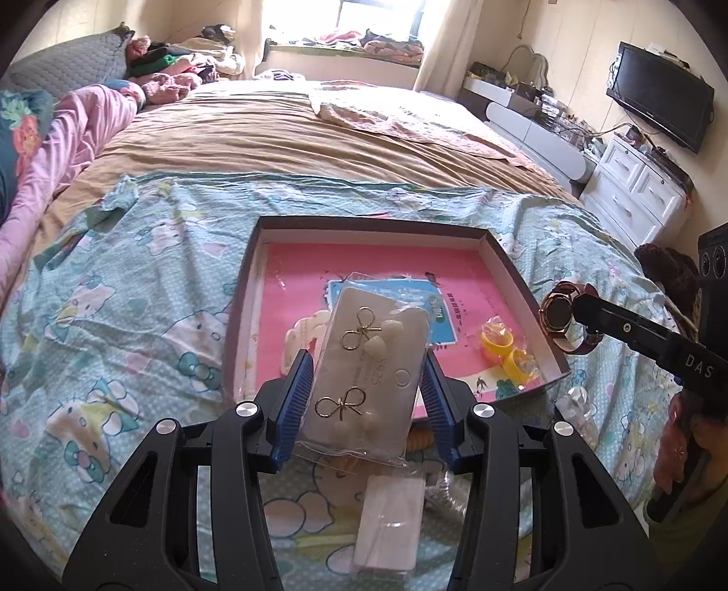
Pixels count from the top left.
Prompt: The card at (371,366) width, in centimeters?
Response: Close to 3.9 centimeters.

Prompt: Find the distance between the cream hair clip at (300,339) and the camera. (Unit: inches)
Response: That's 8.3 inches.

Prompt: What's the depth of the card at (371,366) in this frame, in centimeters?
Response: The card at (371,366) sits about 10.2 centimeters away.

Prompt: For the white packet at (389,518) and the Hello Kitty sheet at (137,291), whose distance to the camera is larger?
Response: The Hello Kitty sheet, I'd say.

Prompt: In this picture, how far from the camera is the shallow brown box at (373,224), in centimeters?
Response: 32.9 centimeters from the camera.

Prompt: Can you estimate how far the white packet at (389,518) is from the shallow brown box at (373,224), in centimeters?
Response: Roughly 29.8 centimeters in a straight line.

